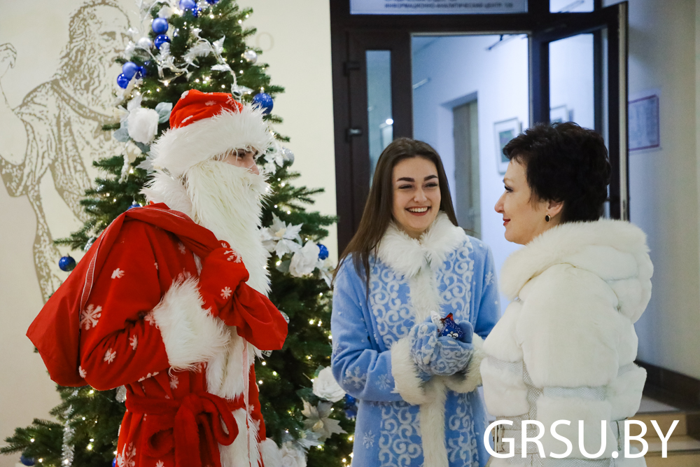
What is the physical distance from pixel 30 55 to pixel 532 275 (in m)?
3.35

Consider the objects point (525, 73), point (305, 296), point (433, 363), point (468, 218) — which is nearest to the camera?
point (433, 363)

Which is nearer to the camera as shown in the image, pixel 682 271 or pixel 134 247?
pixel 134 247

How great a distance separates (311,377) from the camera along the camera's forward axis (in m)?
2.18

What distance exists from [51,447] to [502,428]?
1.84 m

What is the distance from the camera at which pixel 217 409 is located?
117cm

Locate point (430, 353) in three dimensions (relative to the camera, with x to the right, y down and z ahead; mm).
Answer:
(215, 321, 1387)

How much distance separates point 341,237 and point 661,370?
2.49m

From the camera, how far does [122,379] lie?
1.05 metres

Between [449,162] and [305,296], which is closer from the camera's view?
[305,296]

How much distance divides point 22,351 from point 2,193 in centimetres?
98

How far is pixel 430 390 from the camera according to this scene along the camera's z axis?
1.49 metres

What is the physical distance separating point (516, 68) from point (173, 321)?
488cm

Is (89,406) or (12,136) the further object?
(12,136)

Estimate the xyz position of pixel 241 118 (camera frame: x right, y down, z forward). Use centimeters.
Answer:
(-29, -30, 137)

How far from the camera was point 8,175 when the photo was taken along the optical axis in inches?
128

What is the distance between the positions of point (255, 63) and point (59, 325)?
5.51 ft

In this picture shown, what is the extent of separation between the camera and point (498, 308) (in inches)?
65.9

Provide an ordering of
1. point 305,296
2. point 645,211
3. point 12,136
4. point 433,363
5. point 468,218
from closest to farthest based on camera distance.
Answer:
point 433,363 < point 305,296 < point 12,136 < point 645,211 < point 468,218

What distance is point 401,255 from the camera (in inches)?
62.3

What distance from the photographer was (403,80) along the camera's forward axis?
3.70 meters

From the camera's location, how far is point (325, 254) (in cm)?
216

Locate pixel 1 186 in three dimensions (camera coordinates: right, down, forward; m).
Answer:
(-2.17, -0.29, 3.24)
